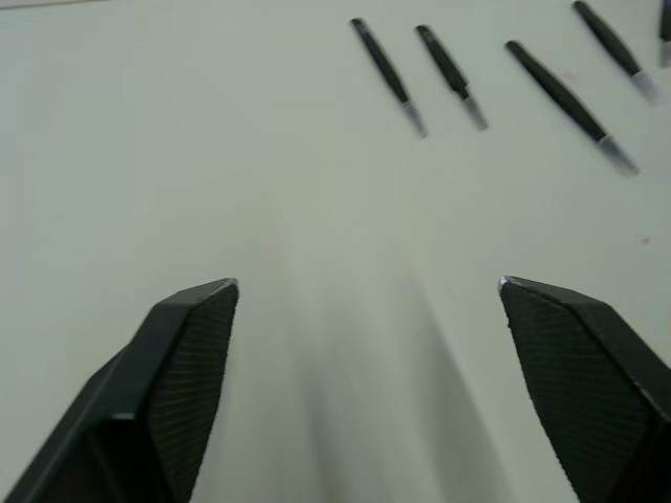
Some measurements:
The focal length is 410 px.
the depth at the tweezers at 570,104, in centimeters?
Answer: Approximately 20.0 cm.
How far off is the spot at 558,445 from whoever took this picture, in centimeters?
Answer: 7.7 cm, roughly.
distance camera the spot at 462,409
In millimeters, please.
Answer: 119 mm, roughly.
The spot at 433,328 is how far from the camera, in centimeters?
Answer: Its depth is about 13.4 cm.
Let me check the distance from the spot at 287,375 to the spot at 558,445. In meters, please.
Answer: My estimate is 0.072 m.
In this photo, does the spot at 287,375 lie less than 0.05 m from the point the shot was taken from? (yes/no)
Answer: no
